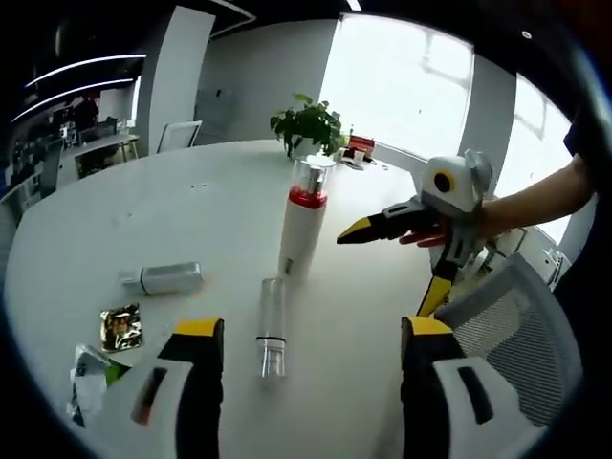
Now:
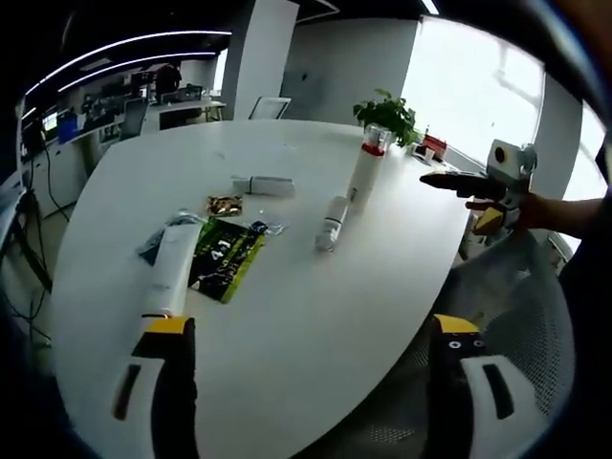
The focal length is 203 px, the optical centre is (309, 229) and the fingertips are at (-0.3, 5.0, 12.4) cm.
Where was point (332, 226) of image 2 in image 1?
[273, 350]
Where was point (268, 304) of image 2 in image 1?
out of view
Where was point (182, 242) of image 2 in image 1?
out of view
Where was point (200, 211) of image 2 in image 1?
[98, 344]
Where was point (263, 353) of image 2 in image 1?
out of view
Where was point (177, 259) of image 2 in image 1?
out of view
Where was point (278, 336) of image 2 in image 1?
out of view
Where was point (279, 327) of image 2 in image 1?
out of view
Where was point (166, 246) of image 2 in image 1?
out of view
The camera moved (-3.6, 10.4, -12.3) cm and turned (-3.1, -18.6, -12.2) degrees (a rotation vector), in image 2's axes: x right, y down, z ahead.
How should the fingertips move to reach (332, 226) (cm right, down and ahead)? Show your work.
Same point in image 1: (273, 350)
Lens distortion: too large to triangulate
Depth by eye ≈ 29.5 cm
Right of the camera = (x - centre x) × depth / focal length = (332 - 309) × 29.5 / 203 = 3.3 cm
Down from the camera = (y - centre y) × depth / focal length = (226 - 229) × 29.5 / 203 = -0.4 cm
From the fingertips = (right, down, depth) - fingertips = (3.3, -0.4, 29.5) - (-0.3, 5.0, 12.4) = (3.6, -5.4, 17.1) cm
If I closed now, would that point be between the fingertips? no
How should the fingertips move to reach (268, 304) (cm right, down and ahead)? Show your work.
Same point in image 1: out of view, so can't triangulate
Depth by eye ≈ 20.6 cm
Right of the camera ≈ -4.5 cm
Down from the camera ≈ 8.2 cm
From the fingertips = (right, down, depth) - fingertips = (-4.5, 8.2, 20.6) - (-0.3, 5.0, 12.4) = (-4.2, 3.2, 8.2) cm
If I closed now, would that point be between the fingertips? no
